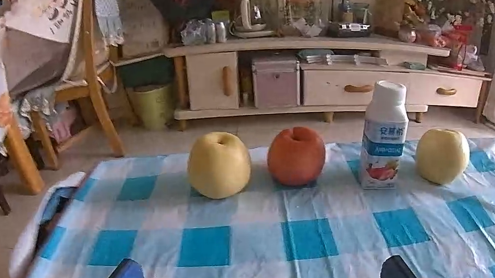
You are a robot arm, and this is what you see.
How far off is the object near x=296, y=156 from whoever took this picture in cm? 35.4
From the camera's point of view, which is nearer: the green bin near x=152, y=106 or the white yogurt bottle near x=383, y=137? white yogurt bottle
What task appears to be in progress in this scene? The gripper appears to be facing several items set out on a table, possibly in preparation for picking one up, although the exact task is not clear.
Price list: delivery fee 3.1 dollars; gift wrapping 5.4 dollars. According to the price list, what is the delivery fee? The delivery fee is 3.1 dollars.
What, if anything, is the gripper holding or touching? The gripper does not appear to be holding or touching anything.
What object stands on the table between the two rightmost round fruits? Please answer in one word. Bottle
